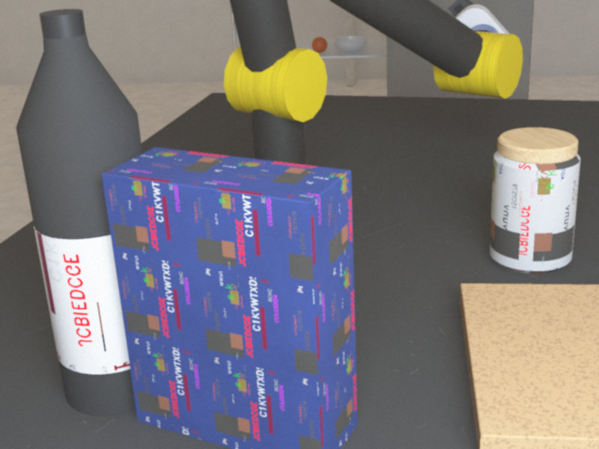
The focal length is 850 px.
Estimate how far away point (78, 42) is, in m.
0.60
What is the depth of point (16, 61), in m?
4.56
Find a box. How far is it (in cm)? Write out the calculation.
Position in the image: (237, 297)
Edge pixels: (121, 301), (353, 295)
Size in pixels = sqrt((353 - 121)^2 + (301 - 295)^2) = 232 px
Real size ≈ 17.2 cm
Depth = focal length * real size / size in pixels = 850 * 17.2 / 232 = 63.0 cm
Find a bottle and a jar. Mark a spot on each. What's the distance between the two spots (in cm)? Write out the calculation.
Bottle: at (72, 209), depth ≈ 61.1 cm
Jar: at (534, 199), depth ≈ 83.8 cm
Offset in the image plane ≈ 39.5 cm
Depth offset = 83.8 - 61.1 = 22.7 cm
Straight-line distance = sqrt(offset in the image plane^2 + depth offset^2) = sqrt(39.5^2 + 22.7^2) = 45.6 cm
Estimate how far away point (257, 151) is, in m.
0.96
